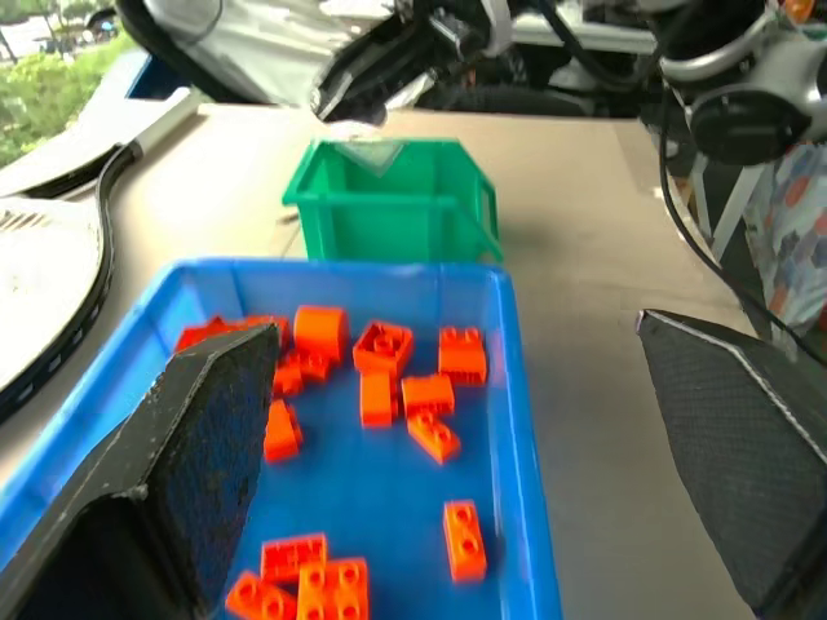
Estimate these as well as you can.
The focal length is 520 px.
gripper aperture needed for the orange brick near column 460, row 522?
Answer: roughly 1.6 cm
